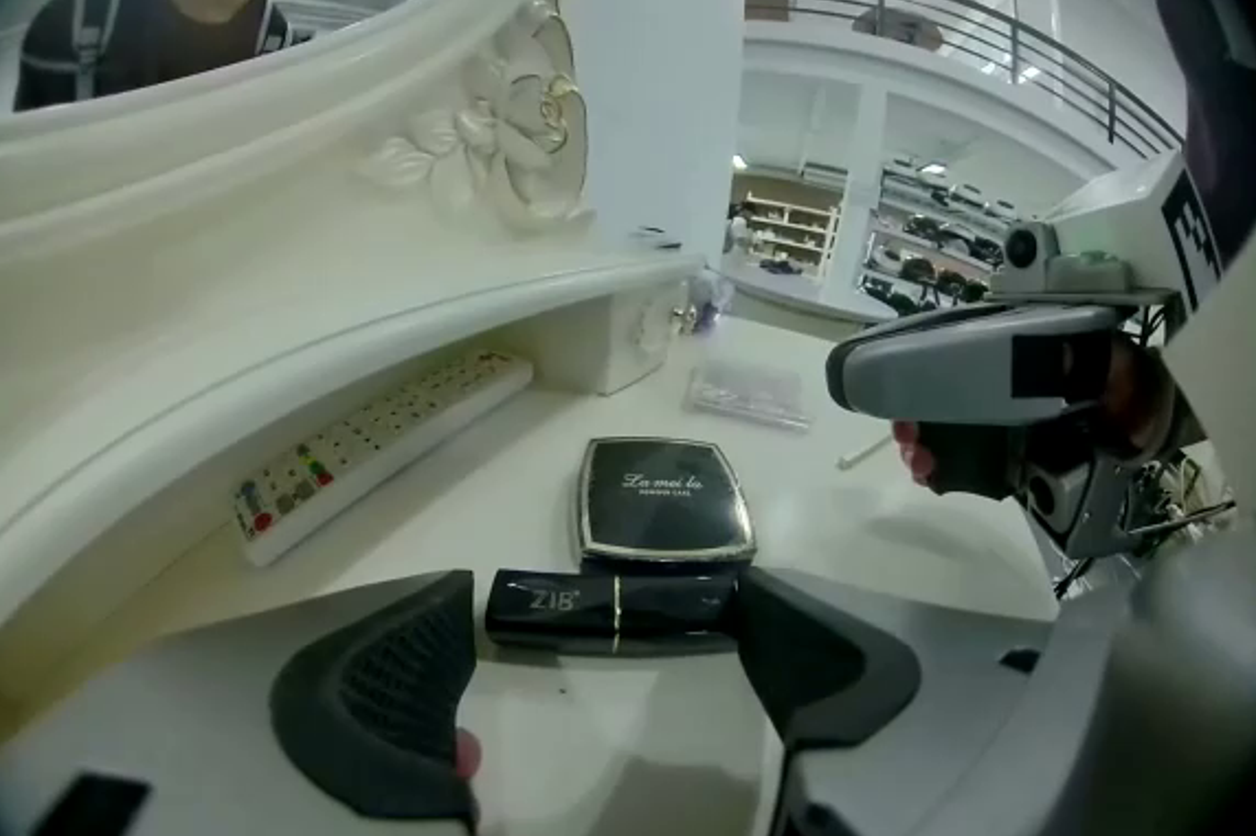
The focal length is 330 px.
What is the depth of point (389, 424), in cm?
15.2
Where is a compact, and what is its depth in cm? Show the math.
Location: (666, 501)
Edges: (578, 502), (745, 502)
Span in pixels = 745 - 578 = 167 px
Physical span: about 6.6 cm
Distance = focal length * physical span / span in pixels = 330 * 6.6 / 167 = 13.0 cm
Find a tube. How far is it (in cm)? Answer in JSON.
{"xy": [611, 606], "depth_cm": 9.6}
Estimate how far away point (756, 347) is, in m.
0.336
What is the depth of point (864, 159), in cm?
205.3
